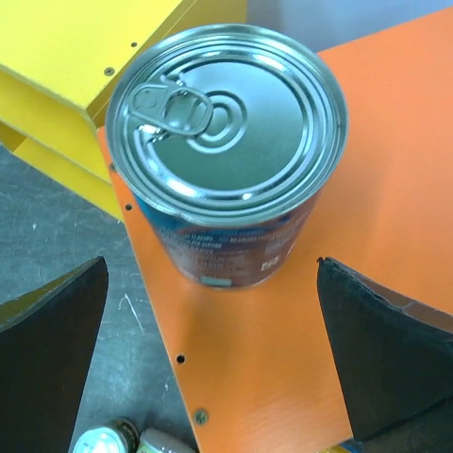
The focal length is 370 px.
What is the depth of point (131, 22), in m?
0.298
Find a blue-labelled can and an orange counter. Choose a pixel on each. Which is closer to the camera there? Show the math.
Blue-labelled can: at (229, 151), depth ≈ 13.1 cm
Orange counter: at (404, 178), depth ≈ 24.1 cm
Compare the depths: 13.1 < 24.1
Closer to the camera: blue-labelled can
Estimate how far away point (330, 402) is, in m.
0.196
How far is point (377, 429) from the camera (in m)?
0.094
